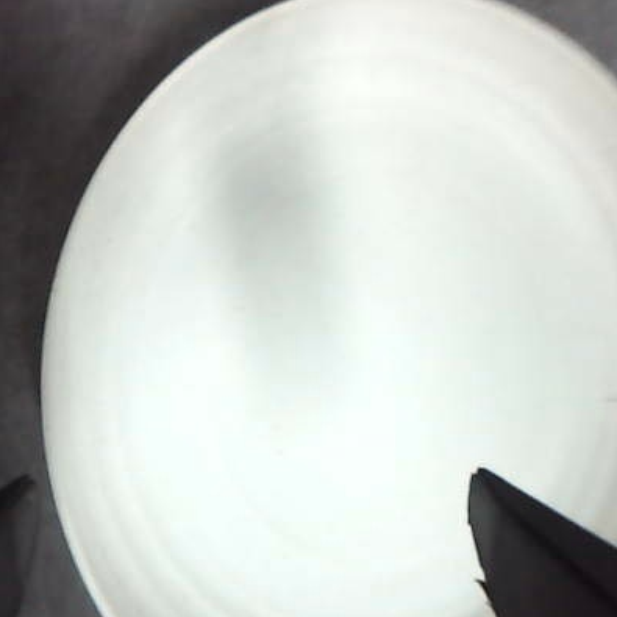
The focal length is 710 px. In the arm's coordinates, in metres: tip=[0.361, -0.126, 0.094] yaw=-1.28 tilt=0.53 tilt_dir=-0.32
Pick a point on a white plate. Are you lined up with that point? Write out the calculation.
White plate: pixel (386, 252)
Spot straight below the gripper: (180, 453)
Gap right in the image ≈ 0.060 m
Gap up in the image ≈ 0.055 m
Image right, in the arm's axes = (cos(yaw), sin(yaw)) = (cos(-1.28), sin(-1.28)) = (0.287, -0.958)
Image up, in the arm's axes = (-sin(yaw), cos(yaw)) = (0.958, 0.287)
Move = gap right × image right + gap up × image up = 0.060 × (0.287, -0.958) + 0.055 × (0.958, 0.287) = (0.070, -0.042) m
New position = tip + move = (0.361, -0.126) + (0.070, -0.042) = (0.431, -0.168) m
Length of the move = √(0.070² + (-0.042)²) = 0.082 m
Lined up (within 0.02 m)? 0.082 ≥ 0.02, so no
